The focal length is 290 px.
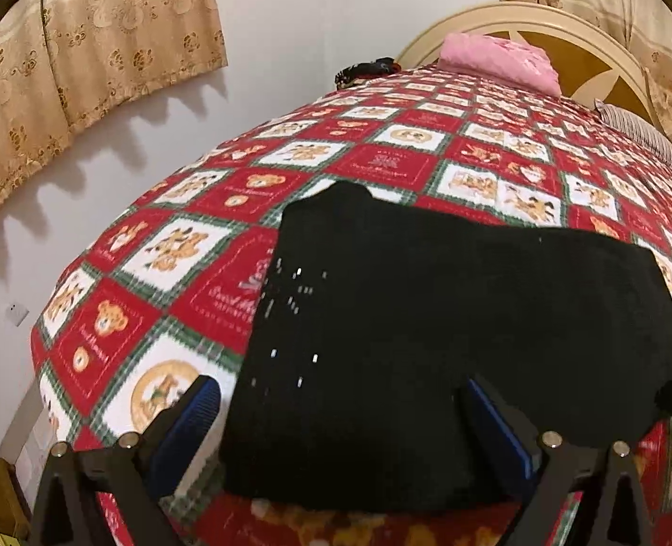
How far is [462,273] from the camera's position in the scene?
140 mm

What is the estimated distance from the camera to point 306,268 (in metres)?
0.146

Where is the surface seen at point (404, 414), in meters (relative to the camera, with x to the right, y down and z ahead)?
(0.026, 0.053, 0.097)

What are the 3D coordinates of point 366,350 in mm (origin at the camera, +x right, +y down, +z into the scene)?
(13, 31, 115)

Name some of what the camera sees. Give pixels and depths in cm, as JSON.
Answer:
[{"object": "red teddy bear blanket", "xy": [166, 265], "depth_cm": 20.1}, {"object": "black pants", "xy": [394, 350], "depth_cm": 11.5}]

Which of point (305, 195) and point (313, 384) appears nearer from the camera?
point (313, 384)

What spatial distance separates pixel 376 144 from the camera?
0.333 m

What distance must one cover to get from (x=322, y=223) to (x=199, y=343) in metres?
0.100

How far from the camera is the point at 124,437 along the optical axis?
0.059 m

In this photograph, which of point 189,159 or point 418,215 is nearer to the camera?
point 418,215

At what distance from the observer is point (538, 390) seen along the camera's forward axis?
0.313ft

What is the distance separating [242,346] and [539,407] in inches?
5.92

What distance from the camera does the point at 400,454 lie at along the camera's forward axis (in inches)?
3.49

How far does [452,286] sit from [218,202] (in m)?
0.222

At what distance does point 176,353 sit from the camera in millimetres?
149

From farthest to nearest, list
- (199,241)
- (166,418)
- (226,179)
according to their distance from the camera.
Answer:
(226,179), (199,241), (166,418)

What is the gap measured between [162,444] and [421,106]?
23.25 inches

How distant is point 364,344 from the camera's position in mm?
117
